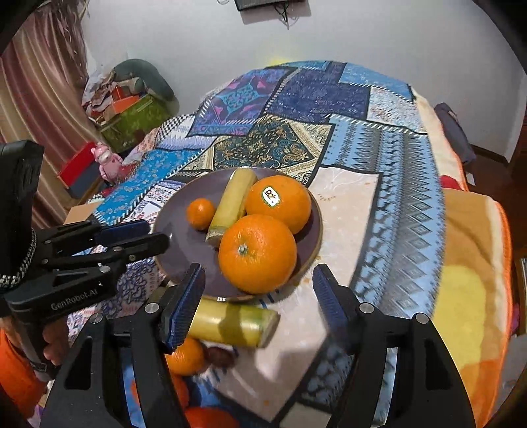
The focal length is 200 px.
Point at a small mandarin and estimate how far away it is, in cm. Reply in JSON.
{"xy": [200, 213], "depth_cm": 21.7}
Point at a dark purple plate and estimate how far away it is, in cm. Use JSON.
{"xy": [175, 230], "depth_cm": 23.1}
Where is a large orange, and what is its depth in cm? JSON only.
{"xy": [258, 253], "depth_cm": 14.6}
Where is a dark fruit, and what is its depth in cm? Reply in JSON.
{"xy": [219, 356], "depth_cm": 13.8}
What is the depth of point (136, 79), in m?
1.046
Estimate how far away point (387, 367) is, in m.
0.104
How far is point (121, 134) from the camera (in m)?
1.171
